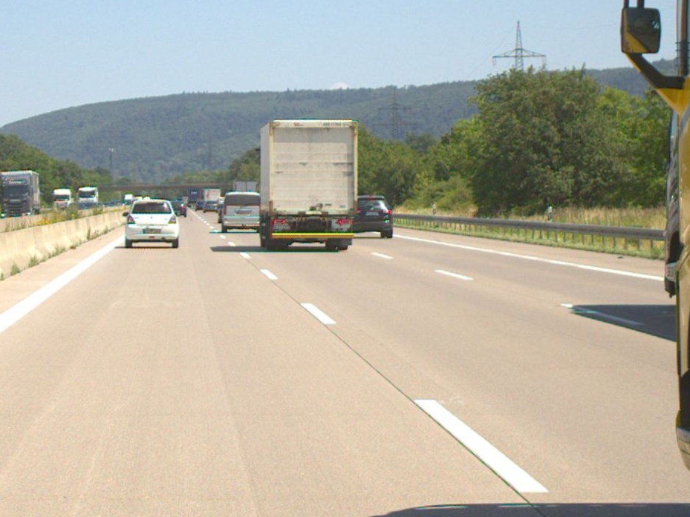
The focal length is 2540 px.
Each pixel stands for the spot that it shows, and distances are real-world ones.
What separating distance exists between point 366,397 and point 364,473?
5.23 m

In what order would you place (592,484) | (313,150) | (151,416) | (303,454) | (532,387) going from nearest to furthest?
1. (592,484)
2. (303,454)
3. (151,416)
4. (532,387)
5. (313,150)

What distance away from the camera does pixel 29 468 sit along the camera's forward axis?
14020mm

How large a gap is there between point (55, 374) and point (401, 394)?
344 centimetres

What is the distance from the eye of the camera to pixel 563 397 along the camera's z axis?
19.4 m

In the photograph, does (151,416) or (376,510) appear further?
(151,416)

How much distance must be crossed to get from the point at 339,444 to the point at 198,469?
5.23ft

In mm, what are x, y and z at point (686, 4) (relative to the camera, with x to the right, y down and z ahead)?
(1408, -1041, 10568)

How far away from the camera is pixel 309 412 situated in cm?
1806

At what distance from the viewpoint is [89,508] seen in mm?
12222

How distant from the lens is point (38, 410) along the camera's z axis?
58.8 ft

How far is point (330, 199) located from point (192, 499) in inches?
2372

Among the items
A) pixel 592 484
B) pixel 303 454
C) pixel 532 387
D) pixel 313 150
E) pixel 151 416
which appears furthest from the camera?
pixel 313 150

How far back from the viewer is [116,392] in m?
19.6

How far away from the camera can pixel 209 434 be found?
53.1 feet

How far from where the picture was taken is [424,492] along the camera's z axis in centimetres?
1309

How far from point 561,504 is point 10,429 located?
195 inches

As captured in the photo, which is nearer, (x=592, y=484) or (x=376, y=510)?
(x=376, y=510)

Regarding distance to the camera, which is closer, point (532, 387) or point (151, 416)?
point (151, 416)

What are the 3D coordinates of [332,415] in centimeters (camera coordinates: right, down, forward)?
(-9, 108, 1762)

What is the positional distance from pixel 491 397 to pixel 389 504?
22.0 ft

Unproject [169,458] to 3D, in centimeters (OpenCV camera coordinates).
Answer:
(-102, 115, 1471)

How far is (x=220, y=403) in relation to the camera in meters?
18.7
